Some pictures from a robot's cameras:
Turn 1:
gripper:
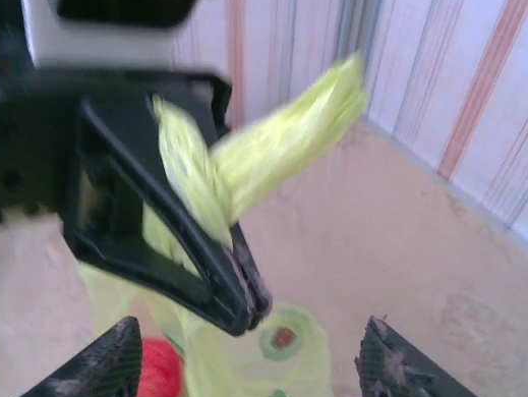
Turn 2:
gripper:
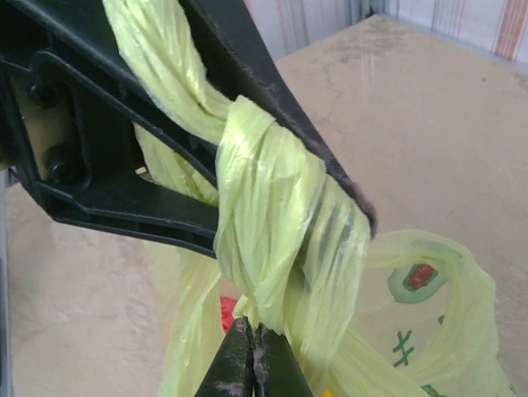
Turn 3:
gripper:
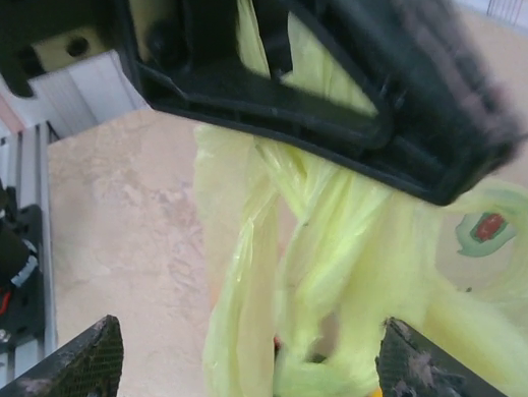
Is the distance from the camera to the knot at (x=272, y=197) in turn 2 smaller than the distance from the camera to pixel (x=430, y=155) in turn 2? yes
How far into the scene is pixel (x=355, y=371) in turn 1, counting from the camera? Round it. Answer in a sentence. The depth is 42 centimetres.
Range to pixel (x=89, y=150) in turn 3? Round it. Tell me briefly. Maybe 59 centimetres.
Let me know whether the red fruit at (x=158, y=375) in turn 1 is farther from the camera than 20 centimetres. yes
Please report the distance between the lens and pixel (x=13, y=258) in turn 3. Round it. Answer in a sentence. That's 41 centimetres.
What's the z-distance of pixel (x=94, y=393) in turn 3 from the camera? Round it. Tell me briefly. Depth: 8 centimetres.
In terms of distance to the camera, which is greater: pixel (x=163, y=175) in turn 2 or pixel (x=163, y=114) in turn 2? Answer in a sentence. I think pixel (x=163, y=175) in turn 2.
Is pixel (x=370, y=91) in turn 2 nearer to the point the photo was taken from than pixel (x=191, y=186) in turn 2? no
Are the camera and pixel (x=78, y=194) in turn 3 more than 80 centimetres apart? no
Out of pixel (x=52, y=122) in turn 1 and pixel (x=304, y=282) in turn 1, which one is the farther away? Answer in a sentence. Pixel (x=304, y=282) in turn 1 is further.
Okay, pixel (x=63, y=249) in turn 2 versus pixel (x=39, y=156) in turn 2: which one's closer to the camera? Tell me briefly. Going with pixel (x=39, y=156) in turn 2.
